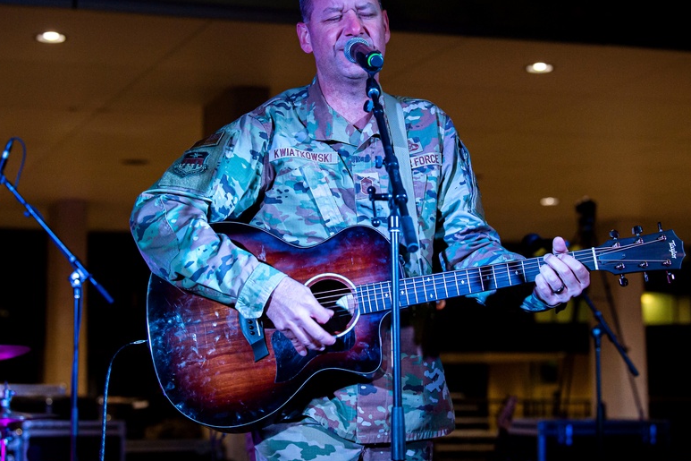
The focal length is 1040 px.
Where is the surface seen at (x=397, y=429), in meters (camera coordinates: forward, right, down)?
(2.28, 0.11, 0.43)

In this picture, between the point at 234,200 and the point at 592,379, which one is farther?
the point at 592,379

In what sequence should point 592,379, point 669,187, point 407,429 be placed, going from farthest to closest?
point 592,379
point 669,187
point 407,429

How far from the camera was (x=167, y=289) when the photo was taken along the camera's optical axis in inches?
107

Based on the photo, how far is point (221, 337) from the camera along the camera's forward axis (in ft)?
8.62

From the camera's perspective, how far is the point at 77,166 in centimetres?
1190

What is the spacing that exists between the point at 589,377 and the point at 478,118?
1315cm

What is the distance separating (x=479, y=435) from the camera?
54.5ft

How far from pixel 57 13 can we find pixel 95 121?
310 cm

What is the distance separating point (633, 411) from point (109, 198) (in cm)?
783

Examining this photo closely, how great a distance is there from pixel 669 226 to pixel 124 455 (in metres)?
10.0

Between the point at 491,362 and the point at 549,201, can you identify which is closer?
the point at 549,201

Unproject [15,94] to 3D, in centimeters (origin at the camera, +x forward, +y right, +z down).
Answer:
(867, -276, -114)

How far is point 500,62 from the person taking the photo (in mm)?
7774

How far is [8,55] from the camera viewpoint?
7.58m

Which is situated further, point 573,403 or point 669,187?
point 573,403

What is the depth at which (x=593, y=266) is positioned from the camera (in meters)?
2.60

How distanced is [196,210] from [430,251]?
0.62m

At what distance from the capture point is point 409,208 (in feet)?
8.60

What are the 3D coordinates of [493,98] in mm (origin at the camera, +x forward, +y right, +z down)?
(8900, 1271, -1126)

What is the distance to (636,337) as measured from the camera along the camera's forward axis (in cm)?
1507

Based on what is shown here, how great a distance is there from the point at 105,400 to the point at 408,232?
144cm

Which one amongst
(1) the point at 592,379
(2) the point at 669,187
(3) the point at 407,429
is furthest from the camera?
(1) the point at 592,379
